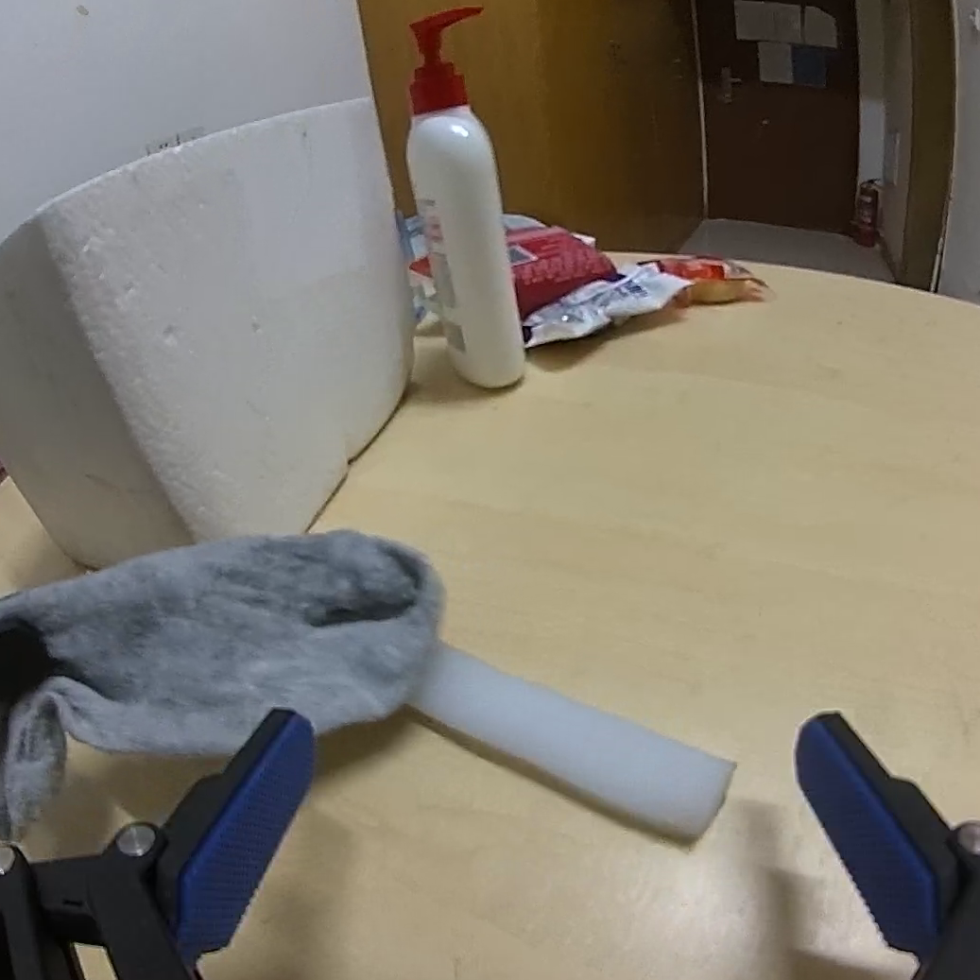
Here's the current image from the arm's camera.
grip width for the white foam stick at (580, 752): 22 millimeters
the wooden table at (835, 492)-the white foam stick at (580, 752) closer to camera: The white foam stick
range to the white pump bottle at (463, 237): 235 millimeters
